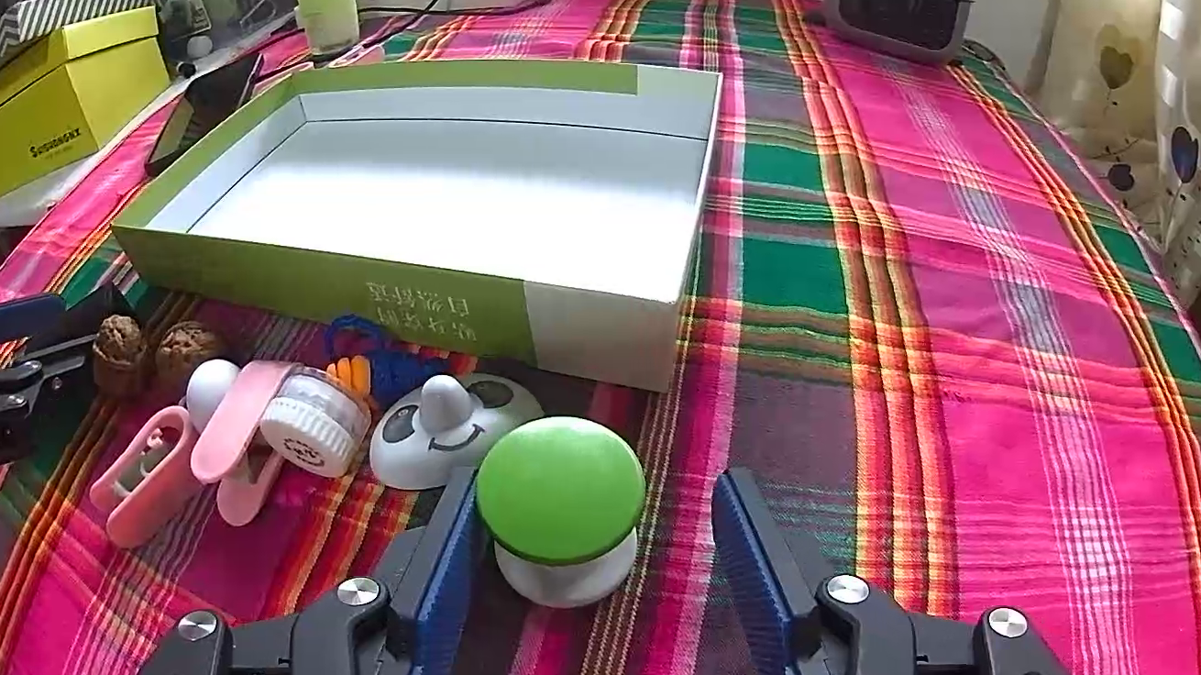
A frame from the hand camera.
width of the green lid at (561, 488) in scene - 33 mm
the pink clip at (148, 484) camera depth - 121 mm
